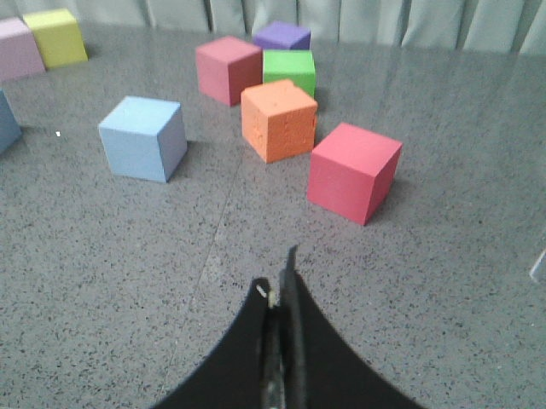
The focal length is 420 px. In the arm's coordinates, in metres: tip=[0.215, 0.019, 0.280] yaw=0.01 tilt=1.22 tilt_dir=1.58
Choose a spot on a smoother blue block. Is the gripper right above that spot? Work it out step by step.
Smoother blue block: pixel (142, 137)
Spot straight below the gripper: below the picture
Offset right in the picture: about -0.124 m
Offset up in the picture: about 0.265 m
Picture right, in the arm's axes = (cos(yaw), sin(yaw)) = (cos(0.01), sin(0.01)) = (1.000, 0.010)
Picture up, in the arm's axes = (-sin(yaw), cos(yaw)) = (-0.010, 1.000)
Move = offset right * picture right + offset up * picture up = -0.124 * (1.000, 0.010) + 0.265 * (-0.010, 1.000) = (-0.127, 0.264) m
New position = tip + move = (0.215, 0.019) + (-0.127, 0.264) = (0.088, 0.283) m
Distance to move = sqrt((-0.127)^2 + 0.264^2) = 0.293 m
Lined up (within 0.02 m)? 0.293 >= 0.02, so no
